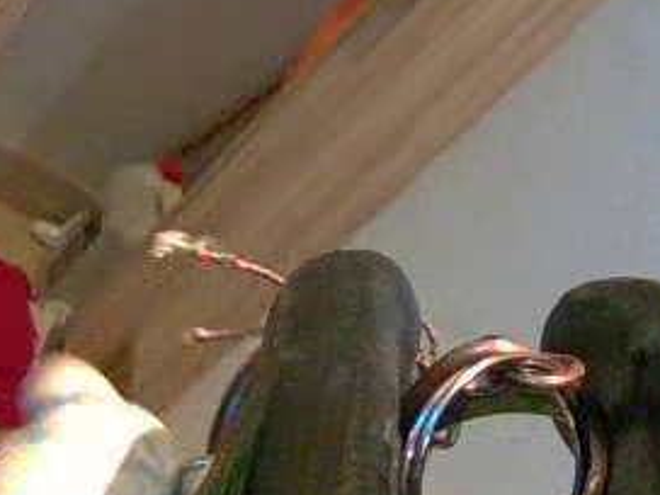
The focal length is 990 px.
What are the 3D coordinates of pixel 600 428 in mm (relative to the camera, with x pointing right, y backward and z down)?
(25, -89, 17)

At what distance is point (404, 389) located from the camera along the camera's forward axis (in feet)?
0.274

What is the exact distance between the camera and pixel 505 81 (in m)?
0.806

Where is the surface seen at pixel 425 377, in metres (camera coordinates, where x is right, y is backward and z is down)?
(0.009, -0.088, 0.012)

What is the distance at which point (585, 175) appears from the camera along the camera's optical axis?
0.481 metres

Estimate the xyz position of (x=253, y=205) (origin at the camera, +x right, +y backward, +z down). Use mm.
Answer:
(-79, -1028, -44)

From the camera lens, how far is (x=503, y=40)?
83.4cm

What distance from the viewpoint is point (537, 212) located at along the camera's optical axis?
1.629 feet

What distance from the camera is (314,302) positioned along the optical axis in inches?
3.55

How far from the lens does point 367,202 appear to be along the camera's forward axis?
87.5 centimetres

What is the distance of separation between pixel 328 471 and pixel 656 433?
1.13 inches

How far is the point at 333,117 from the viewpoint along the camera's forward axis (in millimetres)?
988

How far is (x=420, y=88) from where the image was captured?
894mm
